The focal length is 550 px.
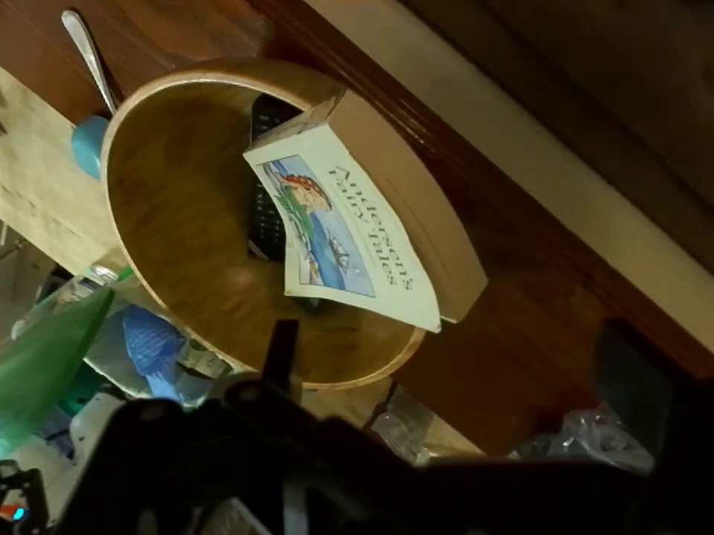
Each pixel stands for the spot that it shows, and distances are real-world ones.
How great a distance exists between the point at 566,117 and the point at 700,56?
0.182m

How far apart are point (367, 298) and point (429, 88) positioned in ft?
1.545

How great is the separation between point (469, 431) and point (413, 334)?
29.1 cm

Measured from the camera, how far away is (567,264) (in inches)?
18.29

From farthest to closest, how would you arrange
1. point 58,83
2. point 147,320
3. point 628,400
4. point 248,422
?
point 147,320
point 58,83
point 628,400
point 248,422

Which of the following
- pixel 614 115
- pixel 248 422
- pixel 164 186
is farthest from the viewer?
pixel 614 115

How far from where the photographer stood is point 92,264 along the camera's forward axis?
1.003 metres

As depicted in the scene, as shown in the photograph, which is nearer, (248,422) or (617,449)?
(248,422)

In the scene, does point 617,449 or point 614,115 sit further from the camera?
point 614,115

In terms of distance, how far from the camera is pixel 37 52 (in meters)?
0.555

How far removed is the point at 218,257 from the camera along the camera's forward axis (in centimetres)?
52.7

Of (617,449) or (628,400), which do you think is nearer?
(628,400)

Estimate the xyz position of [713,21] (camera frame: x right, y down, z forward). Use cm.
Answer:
(47.4, -32.8, 73.5)

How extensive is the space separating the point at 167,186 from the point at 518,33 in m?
0.497

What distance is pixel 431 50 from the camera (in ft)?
2.483

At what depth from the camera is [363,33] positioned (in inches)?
28.81

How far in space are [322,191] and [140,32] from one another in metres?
0.290

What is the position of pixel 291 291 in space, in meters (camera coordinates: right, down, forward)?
(-0.055, 0.020, 0.457)

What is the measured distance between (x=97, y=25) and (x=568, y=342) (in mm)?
529

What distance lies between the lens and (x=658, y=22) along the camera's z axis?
2.315 feet

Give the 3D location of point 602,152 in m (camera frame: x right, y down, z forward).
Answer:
(0.337, -0.158, 0.754)

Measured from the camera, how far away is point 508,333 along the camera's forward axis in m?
0.530

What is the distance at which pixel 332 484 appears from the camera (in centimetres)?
8.4
